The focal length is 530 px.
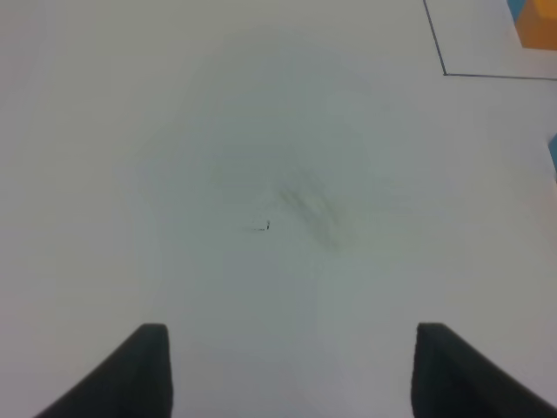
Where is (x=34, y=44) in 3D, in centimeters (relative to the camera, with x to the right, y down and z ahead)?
(-21.7, -14.6, 46.5)

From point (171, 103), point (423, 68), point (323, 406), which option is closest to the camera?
point (323, 406)

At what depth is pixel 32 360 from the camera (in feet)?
1.058

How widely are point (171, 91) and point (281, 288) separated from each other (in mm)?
202

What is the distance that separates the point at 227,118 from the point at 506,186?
0.237 meters

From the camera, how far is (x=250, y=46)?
0.494 metres

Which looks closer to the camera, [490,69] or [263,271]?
[263,271]

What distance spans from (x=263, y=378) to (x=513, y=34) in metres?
0.441

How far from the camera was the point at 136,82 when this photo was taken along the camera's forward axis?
454 mm

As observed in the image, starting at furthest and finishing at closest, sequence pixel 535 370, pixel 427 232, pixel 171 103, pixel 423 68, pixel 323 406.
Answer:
pixel 423 68 → pixel 171 103 → pixel 427 232 → pixel 535 370 → pixel 323 406

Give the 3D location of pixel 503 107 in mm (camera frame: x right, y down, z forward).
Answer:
(202, -96, 489)

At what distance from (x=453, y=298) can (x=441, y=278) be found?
16 millimetres

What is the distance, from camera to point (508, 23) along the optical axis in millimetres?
561

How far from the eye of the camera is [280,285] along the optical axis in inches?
14.46

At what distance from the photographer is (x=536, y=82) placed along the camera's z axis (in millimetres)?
514

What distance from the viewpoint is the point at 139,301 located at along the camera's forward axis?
1.147 ft

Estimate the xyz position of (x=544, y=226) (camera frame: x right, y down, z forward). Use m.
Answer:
(0.206, 0.011, 0.420)

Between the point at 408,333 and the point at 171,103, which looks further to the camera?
the point at 171,103

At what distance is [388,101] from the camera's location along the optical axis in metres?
0.476

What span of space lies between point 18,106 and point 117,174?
106 millimetres

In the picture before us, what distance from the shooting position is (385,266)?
38.4cm

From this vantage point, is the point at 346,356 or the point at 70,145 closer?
the point at 346,356

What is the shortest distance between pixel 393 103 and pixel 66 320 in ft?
1.051
